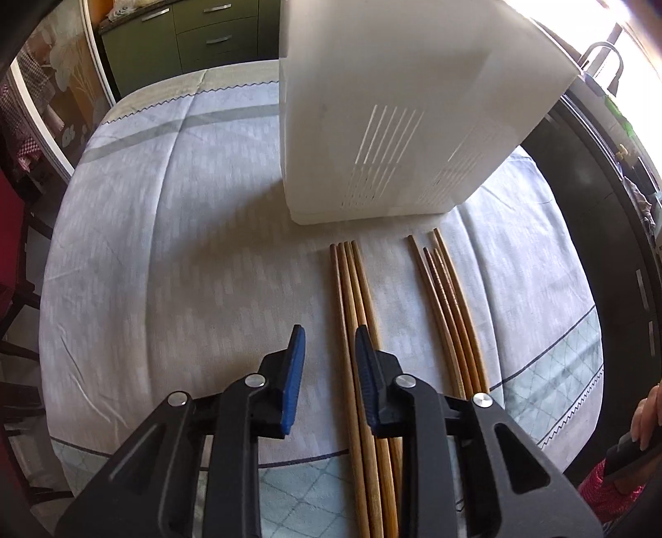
The camera depth at the white utensil holder seen at (393, 104) is 0.080 m.
The Euclidean distance from point (212, 142) to the white utensil holder seen at (393, 104) measures 0.171 m.
Depth-wise, of point (408, 319) and point (250, 77), the nearer is point (408, 319).
In this photo, of point (233, 162) and point (288, 191), the one closer to the camera is point (288, 191).
The range from the camera to point (212, 142) is 0.185 m.
Point (274, 402) sits 0.072 m from the camera.
From where the picture was taken, point (509, 236) is about 0.195 m away.
Point (233, 162) lies at a distance from point (288, 191) of about 0.082 m.
